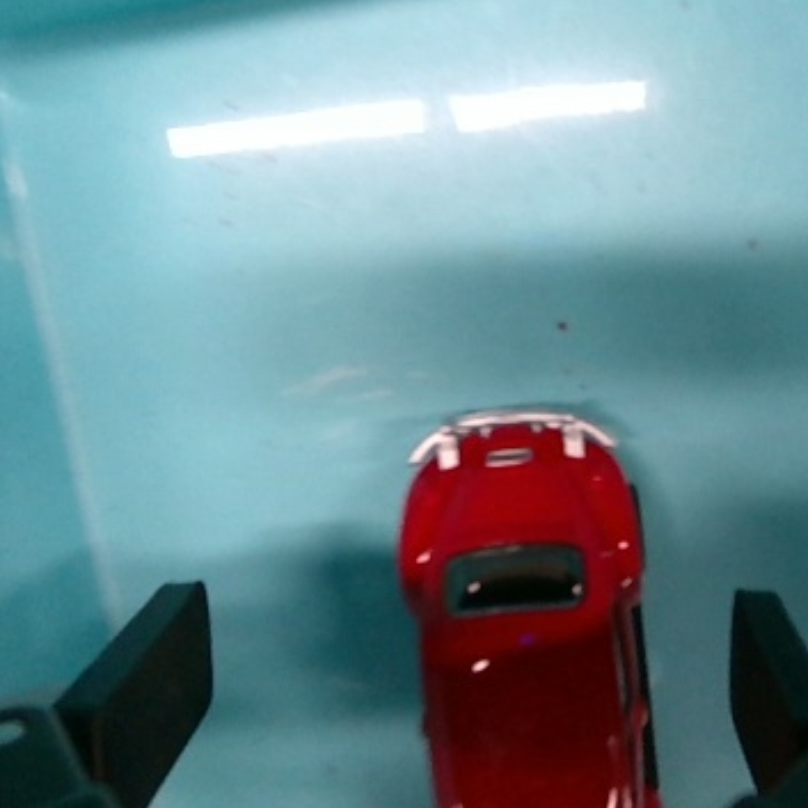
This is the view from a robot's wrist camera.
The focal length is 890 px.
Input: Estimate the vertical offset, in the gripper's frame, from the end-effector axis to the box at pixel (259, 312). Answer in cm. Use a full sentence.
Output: The gripper's vertical error to the box at pixel (259, 312), expressed in its own frame, is 5.3 cm up.
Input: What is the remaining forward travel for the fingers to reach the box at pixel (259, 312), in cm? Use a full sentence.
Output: Along the gripper's pointing direction, the box at pixel (259, 312) lies ahead of the fingertips by 2.2 cm.
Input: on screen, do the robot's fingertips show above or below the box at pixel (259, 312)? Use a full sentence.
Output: In the picture, the robot's fingertips are below the box at pixel (259, 312).
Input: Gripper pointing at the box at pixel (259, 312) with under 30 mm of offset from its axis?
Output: no
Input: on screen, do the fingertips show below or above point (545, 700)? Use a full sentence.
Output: The fingertips appear above point (545, 700) in the image.
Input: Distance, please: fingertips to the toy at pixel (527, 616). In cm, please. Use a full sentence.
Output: The distance from the fingertips to the toy at pixel (527, 616) is 2.1 cm.
